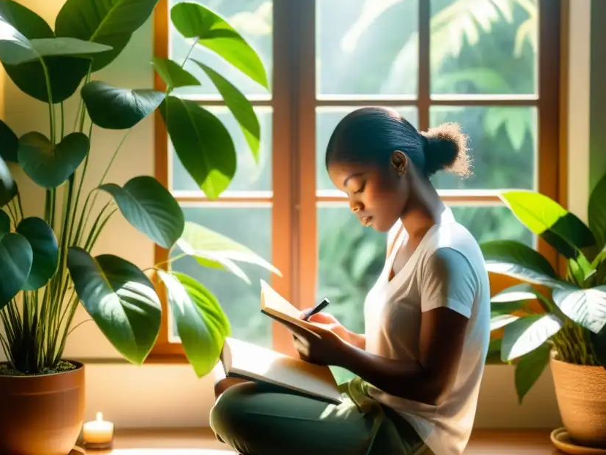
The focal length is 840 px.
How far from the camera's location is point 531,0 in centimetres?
267

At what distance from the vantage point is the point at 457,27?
2663 millimetres

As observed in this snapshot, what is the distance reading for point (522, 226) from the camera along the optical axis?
107 inches

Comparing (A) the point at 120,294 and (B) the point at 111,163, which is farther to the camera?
(B) the point at 111,163

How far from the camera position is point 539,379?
2.62 m

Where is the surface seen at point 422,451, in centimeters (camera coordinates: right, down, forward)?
(29, 54, 203)

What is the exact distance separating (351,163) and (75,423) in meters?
0.96

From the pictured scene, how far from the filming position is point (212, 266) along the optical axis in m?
2.34

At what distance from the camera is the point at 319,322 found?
2.28 m

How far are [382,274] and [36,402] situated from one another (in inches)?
36.8

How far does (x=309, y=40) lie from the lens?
8.71 feet

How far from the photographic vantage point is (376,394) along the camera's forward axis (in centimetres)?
209

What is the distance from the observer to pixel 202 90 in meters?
2.69

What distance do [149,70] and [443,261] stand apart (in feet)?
3.82

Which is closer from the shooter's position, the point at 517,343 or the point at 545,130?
the point at 517,343

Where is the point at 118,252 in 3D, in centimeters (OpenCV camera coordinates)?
(-57, 8, 259)

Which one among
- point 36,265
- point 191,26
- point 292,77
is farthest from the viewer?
point 292,77

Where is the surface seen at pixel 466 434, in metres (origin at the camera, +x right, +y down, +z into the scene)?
(0.40, 0.51, 2.08)

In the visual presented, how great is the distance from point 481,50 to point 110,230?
130 cm

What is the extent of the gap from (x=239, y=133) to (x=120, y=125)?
722mm

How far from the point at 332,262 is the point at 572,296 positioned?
2.69ft

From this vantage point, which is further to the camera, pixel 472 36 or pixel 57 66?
pixel 472 36

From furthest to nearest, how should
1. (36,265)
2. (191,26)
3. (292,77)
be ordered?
(292,77)
(191,26)
(36,265)
